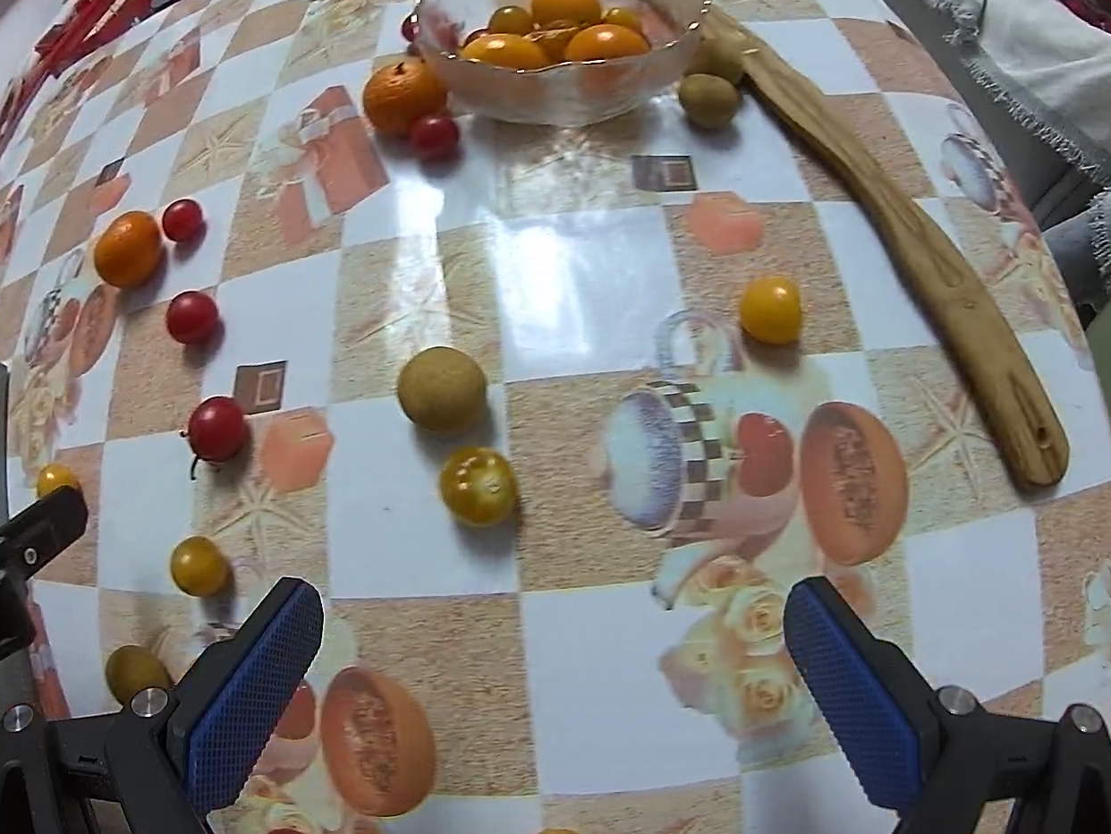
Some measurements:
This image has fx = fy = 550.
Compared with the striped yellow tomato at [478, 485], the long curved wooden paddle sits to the right in the photo.
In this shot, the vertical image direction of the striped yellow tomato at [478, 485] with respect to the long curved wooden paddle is down.
